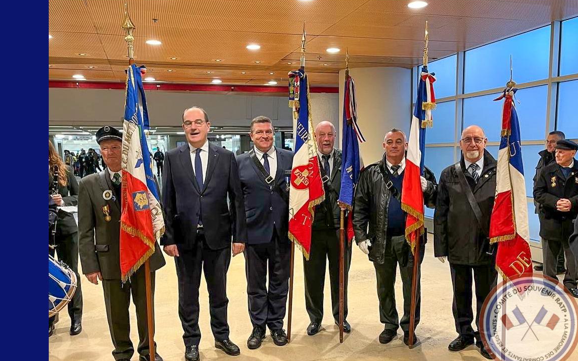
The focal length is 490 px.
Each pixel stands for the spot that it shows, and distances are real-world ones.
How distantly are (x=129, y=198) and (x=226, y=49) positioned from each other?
3.95 m

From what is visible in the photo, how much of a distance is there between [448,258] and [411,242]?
12.5 inches

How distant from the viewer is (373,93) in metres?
8.33

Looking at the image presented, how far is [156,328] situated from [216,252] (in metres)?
1.17

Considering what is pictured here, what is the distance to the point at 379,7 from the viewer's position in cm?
487

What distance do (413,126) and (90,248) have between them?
235 cm

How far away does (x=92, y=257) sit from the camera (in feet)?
10.6

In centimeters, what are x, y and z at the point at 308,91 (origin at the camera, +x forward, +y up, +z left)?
(375, 68, -15)

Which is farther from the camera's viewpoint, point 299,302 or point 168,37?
point 168,37

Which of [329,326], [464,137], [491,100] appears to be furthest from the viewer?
[491,100]

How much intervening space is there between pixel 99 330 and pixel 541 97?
18.9 ft

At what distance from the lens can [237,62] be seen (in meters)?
7.48

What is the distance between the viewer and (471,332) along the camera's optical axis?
11.7ft

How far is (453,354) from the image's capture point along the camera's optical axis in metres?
3.48

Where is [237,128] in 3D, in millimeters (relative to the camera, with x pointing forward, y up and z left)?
(8253, 868, 844)

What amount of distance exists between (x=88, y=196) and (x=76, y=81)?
6682 mm

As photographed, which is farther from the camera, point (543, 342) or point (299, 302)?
point (299, 302)

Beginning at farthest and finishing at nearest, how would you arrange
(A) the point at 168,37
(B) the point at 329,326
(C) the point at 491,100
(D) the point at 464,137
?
(C) the point at 491,100 > (A) the point at 168,37 > (B) the point at 329,326 > (D) the point at 464,137

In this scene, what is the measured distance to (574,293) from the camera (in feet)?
15.5

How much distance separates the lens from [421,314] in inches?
172

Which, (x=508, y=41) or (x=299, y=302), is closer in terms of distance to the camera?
(x=299, y=302)

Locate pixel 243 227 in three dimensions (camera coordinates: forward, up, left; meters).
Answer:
(3.49, -0.33, 0.32)

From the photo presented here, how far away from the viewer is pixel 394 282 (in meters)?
3.70
